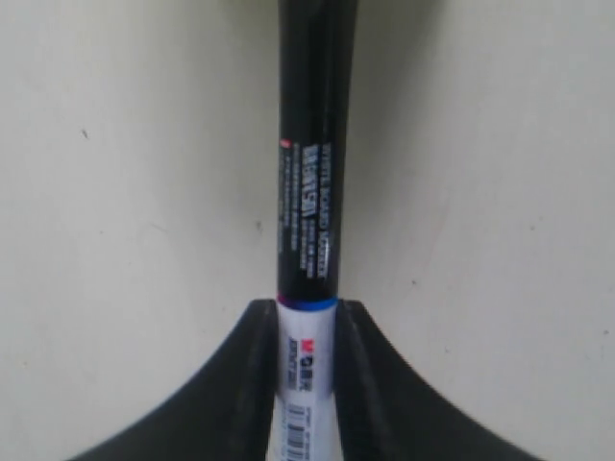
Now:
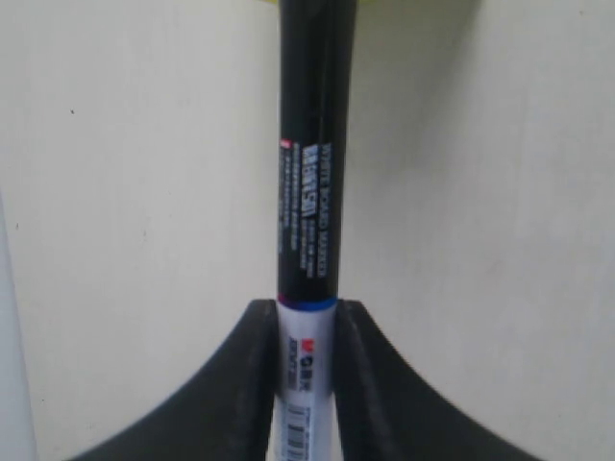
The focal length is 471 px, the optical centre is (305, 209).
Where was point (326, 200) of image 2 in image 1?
moved
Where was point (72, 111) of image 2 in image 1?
out of view
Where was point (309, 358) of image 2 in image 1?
moved
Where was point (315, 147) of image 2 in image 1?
moved
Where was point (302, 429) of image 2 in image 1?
moved
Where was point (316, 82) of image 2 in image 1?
moved
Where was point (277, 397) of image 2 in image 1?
moved
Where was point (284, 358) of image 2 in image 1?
moved
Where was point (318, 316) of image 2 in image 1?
moved
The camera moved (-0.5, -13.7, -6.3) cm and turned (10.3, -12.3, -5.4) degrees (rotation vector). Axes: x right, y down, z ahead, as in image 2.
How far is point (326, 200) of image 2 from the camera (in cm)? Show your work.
In image 1: it moved, so can't triangulate
Depth ≈ 9.4 cm
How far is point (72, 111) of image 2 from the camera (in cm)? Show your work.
In image 1: out of view, so can't triangulate
Depth ≈ 23.4 cm
